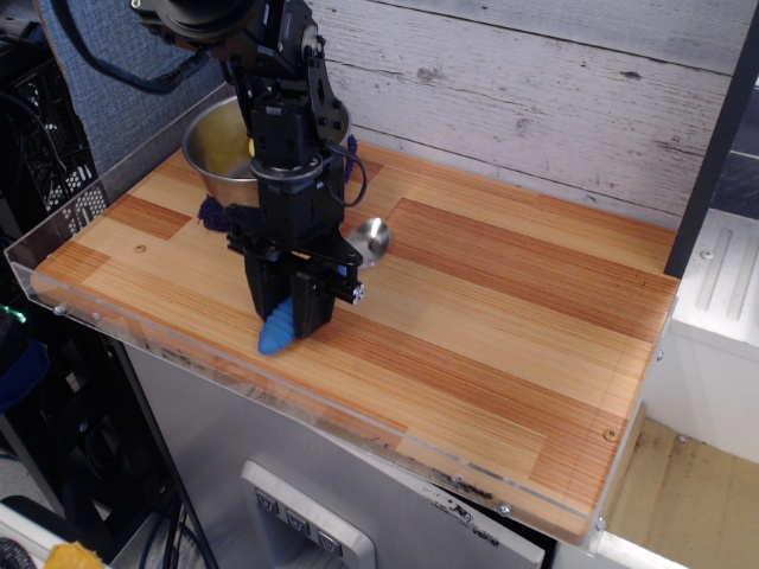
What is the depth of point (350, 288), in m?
0.405
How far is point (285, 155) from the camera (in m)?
0.383
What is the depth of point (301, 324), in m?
0.433
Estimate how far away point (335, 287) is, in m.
0.412
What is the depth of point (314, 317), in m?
0.428
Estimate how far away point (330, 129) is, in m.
0.395
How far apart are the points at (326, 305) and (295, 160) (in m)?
0.102
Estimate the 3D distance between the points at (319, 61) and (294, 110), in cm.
2.8
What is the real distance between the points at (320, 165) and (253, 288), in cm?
9.6
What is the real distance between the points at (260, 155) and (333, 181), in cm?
4.8
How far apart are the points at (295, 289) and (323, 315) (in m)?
0.035
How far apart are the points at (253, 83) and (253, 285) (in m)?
0.123
